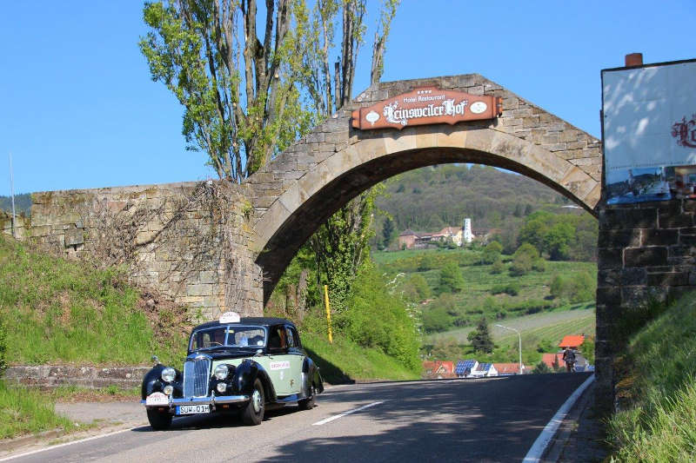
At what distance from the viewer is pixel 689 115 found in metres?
17.2

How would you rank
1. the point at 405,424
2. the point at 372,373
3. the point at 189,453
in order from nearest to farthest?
the point at 189,453
the point at 405,424
the point at 372,373

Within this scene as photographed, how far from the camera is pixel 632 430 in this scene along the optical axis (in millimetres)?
7055

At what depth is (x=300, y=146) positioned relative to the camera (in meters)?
21.7

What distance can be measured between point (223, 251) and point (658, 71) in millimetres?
10741

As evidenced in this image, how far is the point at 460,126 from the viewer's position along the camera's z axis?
2066 cm

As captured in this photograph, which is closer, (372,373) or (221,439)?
(221,439)

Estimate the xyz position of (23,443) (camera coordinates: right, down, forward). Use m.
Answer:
(-4.02, 2.62, 10.30)

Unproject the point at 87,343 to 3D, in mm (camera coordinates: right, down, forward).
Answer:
(-5496, 2367, 17578)

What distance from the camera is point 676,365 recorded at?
8.09 metres

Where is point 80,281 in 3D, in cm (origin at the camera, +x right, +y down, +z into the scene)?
(-632, 117, 1970)

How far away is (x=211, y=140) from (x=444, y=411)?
43.8 feet

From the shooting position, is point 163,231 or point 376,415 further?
point 163,231

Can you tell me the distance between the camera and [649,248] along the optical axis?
1468 centimetres

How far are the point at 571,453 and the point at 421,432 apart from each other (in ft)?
6.85

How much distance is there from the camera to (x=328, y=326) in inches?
1152

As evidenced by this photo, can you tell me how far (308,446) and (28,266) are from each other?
1342 centimetres

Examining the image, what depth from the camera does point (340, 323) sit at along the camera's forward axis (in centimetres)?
3022

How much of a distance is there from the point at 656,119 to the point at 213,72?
12.3m

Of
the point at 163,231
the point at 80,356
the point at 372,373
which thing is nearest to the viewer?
the point at 80,356

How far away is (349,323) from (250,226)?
955 cm

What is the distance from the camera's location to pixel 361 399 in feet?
50.2

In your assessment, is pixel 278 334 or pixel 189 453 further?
pixel 278 334
